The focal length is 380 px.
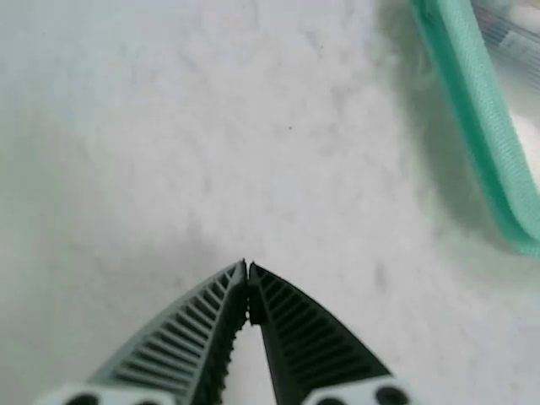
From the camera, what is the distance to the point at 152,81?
0.599ft

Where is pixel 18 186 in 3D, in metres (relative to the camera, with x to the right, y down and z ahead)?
(-0.117, -0.007, 0.178)

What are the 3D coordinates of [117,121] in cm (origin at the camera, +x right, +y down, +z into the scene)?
(-7.2, -3.8, 18.2)

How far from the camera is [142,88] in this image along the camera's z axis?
0.183 metres

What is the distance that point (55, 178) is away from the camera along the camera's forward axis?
179 mm

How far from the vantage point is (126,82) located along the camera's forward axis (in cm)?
18.4

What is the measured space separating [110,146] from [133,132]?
13mm

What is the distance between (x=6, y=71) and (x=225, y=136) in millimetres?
117

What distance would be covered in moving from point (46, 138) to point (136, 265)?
0.249ft

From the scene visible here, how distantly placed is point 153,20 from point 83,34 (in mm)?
37

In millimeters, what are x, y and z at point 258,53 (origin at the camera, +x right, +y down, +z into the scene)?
(-5, -71, 183)

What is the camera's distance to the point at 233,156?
17.9cm

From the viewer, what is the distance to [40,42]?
19.2 centimetres

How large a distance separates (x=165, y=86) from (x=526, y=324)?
0.192 m

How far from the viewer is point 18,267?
0.559ft

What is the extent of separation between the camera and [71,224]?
175mm

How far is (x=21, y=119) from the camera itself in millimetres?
185

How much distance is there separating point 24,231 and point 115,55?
3.70 inches
